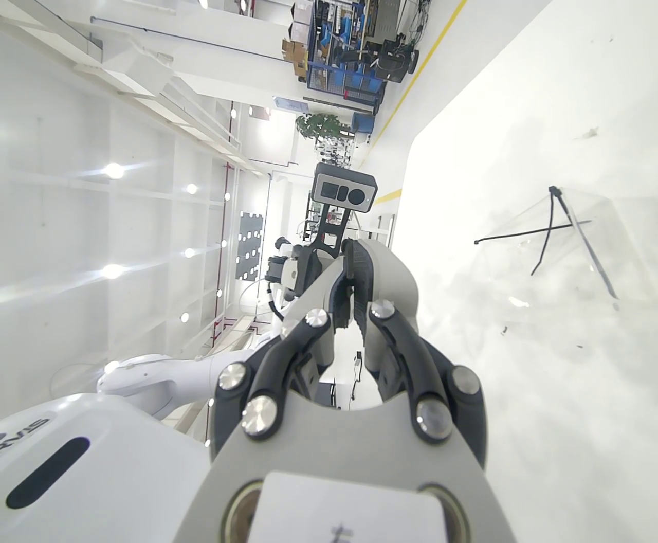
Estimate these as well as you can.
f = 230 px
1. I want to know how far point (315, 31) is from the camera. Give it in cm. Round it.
379 cm or so.
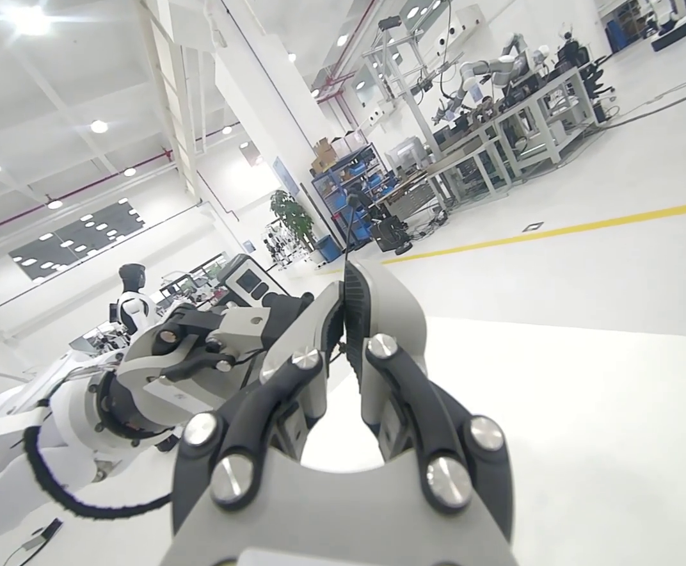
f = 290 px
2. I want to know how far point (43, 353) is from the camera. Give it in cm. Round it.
484 cm or so.
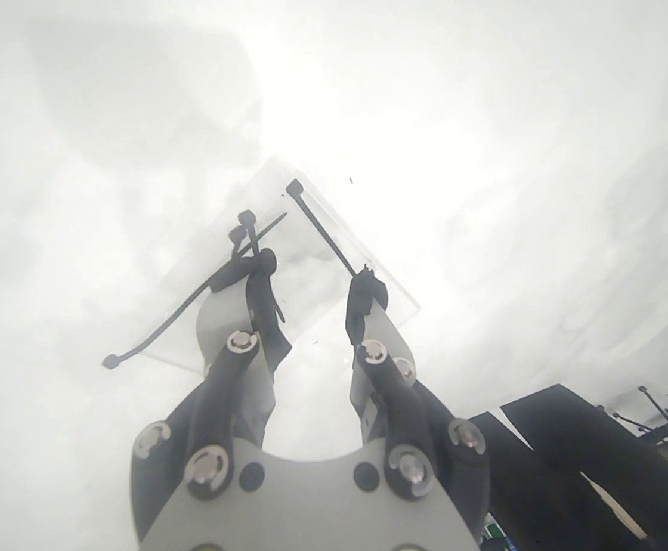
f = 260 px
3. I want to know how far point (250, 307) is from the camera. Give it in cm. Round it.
10 cm or so.
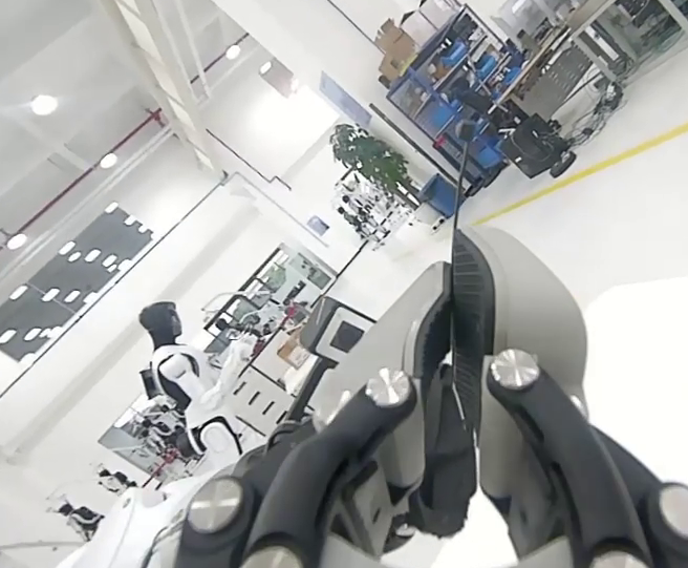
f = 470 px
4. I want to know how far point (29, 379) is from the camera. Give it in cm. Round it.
640 cm or so.
